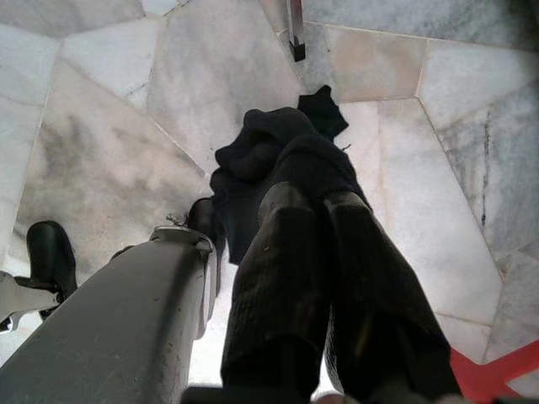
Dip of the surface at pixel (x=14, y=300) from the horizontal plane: 84°
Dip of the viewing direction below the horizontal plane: 85°
